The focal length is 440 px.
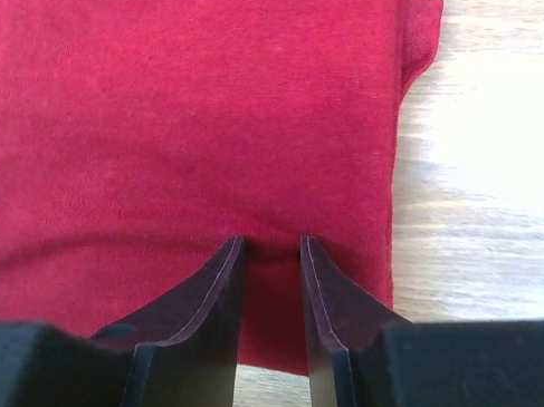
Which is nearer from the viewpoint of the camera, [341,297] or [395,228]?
[341,297]

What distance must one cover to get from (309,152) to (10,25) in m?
0.130

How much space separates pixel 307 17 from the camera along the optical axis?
0.148 meters

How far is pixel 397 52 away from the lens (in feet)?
0.462

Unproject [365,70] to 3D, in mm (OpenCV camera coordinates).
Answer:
(31, -44, 143)

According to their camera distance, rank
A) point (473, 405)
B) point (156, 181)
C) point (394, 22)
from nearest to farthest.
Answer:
1. point (473, 405)
2. point (394, 22)
3. point (156, 181)

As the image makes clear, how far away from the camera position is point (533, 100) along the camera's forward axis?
0.138 meters

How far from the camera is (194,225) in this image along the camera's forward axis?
163mm

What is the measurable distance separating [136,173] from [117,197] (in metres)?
0.012

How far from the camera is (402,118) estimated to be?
0.149 metres

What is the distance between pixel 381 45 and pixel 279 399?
0.134 metres

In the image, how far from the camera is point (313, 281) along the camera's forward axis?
10.4cm

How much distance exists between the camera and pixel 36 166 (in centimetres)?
17.5

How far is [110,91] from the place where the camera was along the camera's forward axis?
0.542 ft

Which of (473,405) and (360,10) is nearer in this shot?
(473,405)

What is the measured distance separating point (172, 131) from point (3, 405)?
136mm

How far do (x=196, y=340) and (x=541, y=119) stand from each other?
0.421 ft

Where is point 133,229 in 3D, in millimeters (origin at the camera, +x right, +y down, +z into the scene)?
(-52, 10, 167)

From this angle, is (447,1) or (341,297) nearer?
(341,297)

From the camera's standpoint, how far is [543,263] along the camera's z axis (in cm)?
14.1

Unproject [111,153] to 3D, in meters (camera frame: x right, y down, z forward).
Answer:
(-0.061, -0.019, 0.167)

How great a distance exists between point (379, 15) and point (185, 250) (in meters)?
0.107

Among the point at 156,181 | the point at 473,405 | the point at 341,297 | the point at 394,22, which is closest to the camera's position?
the point at 473,405
